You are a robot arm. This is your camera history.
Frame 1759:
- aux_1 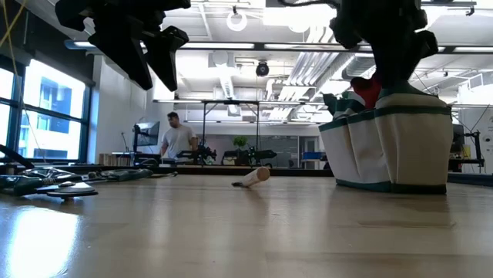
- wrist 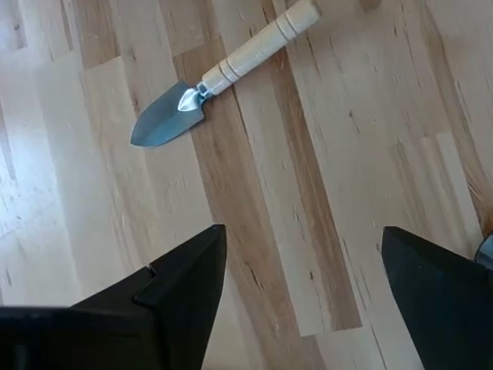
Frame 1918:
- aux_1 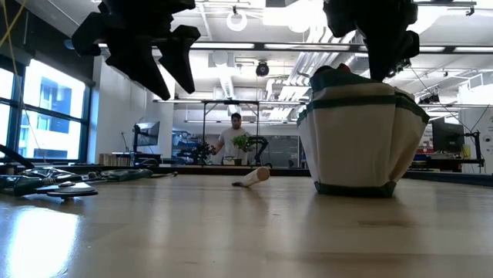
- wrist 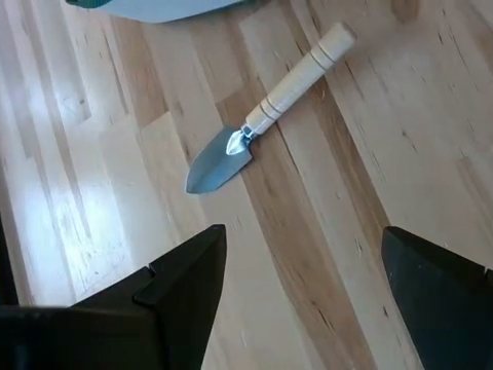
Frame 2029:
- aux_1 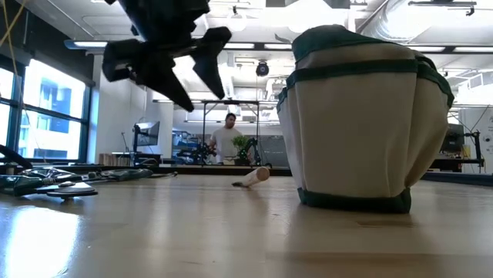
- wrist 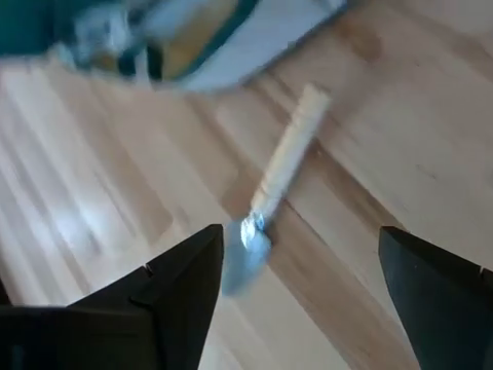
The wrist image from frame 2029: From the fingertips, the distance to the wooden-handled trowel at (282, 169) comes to 11.1 centimeters.
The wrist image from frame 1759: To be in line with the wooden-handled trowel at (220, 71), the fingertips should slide 4.9 centimeters left.
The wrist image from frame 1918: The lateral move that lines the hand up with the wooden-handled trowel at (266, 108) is 1.6 centimeters left.
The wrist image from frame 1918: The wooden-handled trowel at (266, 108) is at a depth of 23.5 centimeters.
